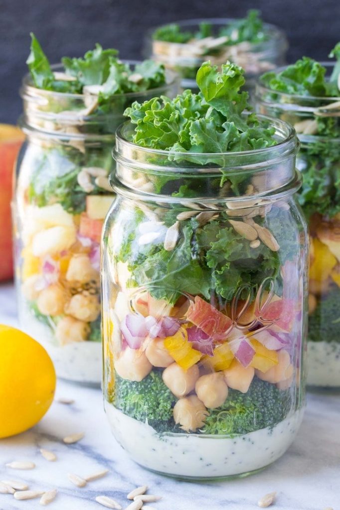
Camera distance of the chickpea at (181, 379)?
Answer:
45.6 centimetres
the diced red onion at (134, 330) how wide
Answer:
1.4 centimetres
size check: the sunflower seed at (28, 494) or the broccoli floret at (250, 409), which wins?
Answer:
the broccoli floret
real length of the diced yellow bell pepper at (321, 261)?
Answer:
1.7 centimetres
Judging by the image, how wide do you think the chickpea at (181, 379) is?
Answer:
1.3 centimetres
